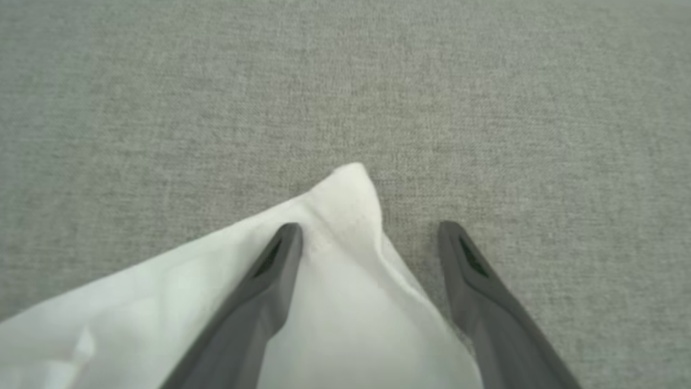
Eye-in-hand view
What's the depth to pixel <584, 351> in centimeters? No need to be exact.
10 cm
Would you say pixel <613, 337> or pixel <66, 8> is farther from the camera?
pixel <66, 8>
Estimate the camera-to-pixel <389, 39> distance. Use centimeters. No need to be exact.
13 cm
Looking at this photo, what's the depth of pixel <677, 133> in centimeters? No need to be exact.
13 cm
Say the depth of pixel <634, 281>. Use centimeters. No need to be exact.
11 cm
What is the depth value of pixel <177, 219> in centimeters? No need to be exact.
11 cm
